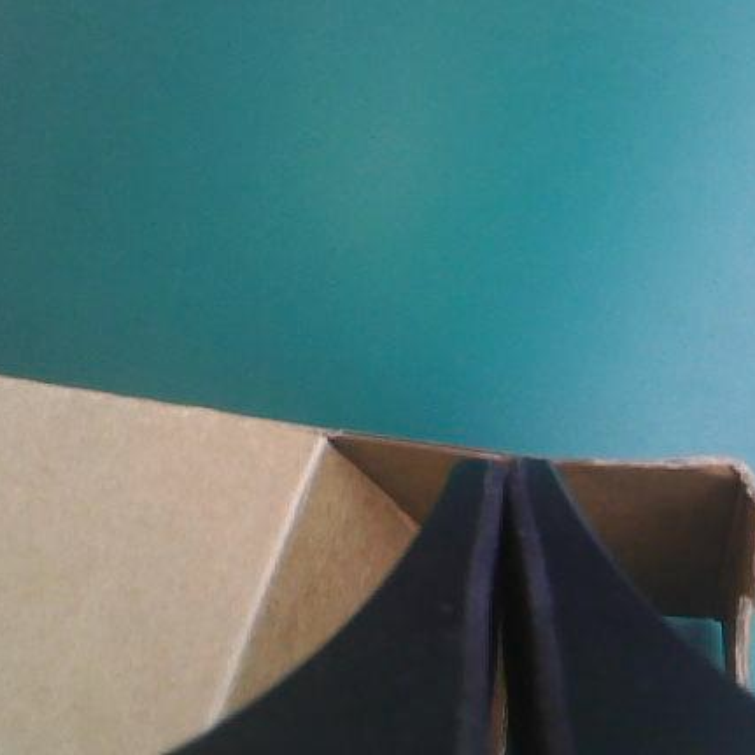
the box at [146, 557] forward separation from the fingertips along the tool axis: 6 cm
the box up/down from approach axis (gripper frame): down: 5 cm
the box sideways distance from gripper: left: 8 cm
